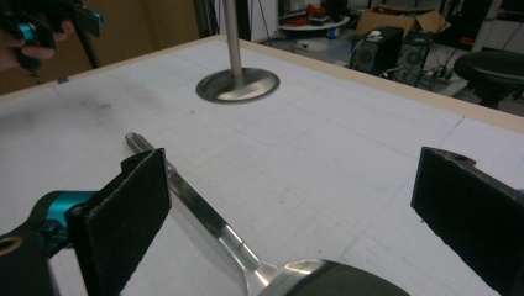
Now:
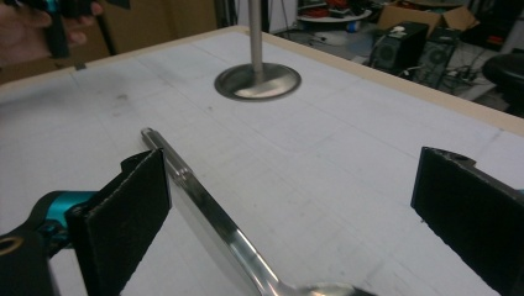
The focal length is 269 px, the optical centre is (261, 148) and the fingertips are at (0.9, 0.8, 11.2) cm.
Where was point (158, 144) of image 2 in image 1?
[143, 147]
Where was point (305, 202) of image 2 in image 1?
[284, 191]
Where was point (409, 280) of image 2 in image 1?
[381, 253]
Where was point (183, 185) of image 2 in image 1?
[169, 183]
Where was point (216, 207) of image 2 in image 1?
[201, 201]
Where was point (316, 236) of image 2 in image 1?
[295, 220]
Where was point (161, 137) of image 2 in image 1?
[145, 140]
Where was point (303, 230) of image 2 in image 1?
[282, 216]
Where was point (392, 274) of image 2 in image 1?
[365, 248]
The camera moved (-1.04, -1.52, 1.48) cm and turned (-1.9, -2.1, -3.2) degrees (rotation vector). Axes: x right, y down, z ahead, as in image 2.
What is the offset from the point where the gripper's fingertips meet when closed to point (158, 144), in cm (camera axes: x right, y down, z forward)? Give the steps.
Match in image 1: (143, 147)
Lens distortion: small
Corrected for the turn = (143, 147) rotated by (1.9, 2.1, 3.2) degrees = (155, 132)
Parallax in y = 132 - 144 = -12 px
Pixels from centre = 132 - 148 = -16 px
Depth = (focal length * move down - pixels from centre * move ahead) / parallax = (269 * (-1.52) - (-16) * 1.48) / (-12) = (-408.88 - (-23.68)) / (-12) = -385.2 / (-12) = 32.1 cm
Right of the camera = (x - centre x) * depth / focal length = (158 - 261) * 32.1 / 269 = -12.3 cm
Down from the camera = (y - centre y) * depth / focal length = (144 - 148) * 32.1 / 269 = -0.5 cm
Offset = (right, down, depth) - fingertips = (-12.3, -0.5, 32.1) - (0.9, 0.8, 11.2) = (-13.2, -1.3, 20.9) cm
If I closed now, would that point be between the fingertips? no
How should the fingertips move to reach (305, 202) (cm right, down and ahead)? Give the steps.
Match in image 1: (284, 191)
Lens distortion: small
Corrected for the turn = (284, 191) rotated by (1.9, 2.1, 3.2) degrees = (292, 184)
Parallax in y = 184 - 202 = -18 px
Pixels from centre = 184 - 148 = 36 px
Depth = (focal length * move down - pixels from centre * move ahead) / parallax = (269 * (-1.52) - 36 * 1.48) / (-18) = (-408.88 - 53.28) / (-18) = -462.16 / (-18) = 25.7 cm
Right of the camera = (x - centre x) * depth / focal length = (305 - 261) * 25.7 / 269 = 4.2 cm
Down from the camera = (y - centre y) * depth / focal length = (202 - 148) * 25.7 / 269 = 5.2 cm
Offset = (right, down, depth) - fingertips = (4.2, 5.2, 25.7) - (0.9, 0.8, 11.2) = (3.3, 4.4, 14.5) cm
If I closed now, would that point be between the fingertips? no
